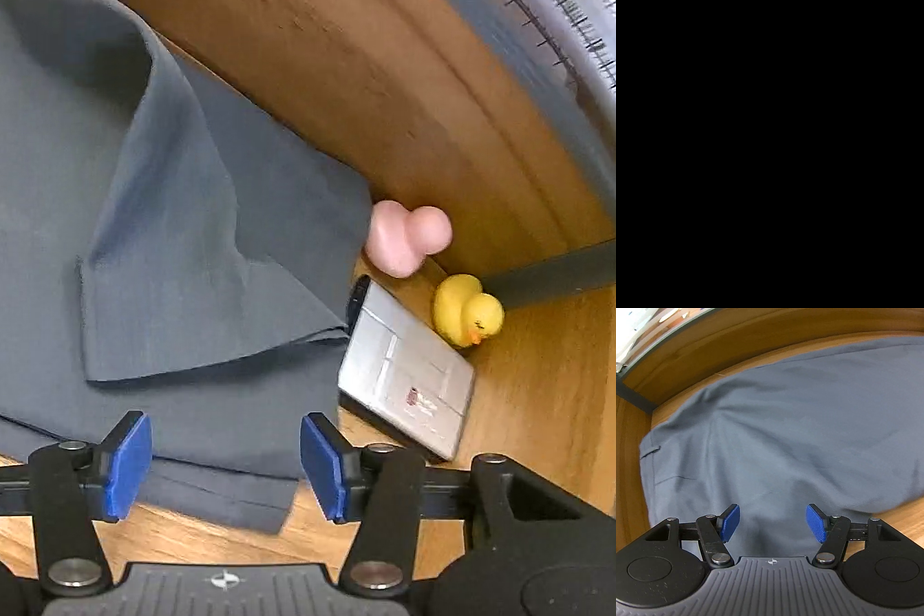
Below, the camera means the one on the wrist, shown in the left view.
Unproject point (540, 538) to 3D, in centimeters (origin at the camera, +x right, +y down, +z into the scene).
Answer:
(3.5, 3.2, 6.4)

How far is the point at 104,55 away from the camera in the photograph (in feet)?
0.627

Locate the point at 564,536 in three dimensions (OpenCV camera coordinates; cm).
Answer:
(3.9, 3.3, 6.4)

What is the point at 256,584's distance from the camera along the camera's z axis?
0.184 ft

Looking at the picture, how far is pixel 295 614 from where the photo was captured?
0.169 feet

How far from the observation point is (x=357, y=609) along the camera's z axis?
2.06 inches

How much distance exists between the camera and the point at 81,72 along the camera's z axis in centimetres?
18.6

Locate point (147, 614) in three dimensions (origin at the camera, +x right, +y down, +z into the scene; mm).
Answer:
(-16, 34, 48)

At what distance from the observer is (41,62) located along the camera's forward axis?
176mm

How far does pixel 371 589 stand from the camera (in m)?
0.056

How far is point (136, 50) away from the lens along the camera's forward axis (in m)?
0.198

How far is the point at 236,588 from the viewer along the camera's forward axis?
5.5 centimetres
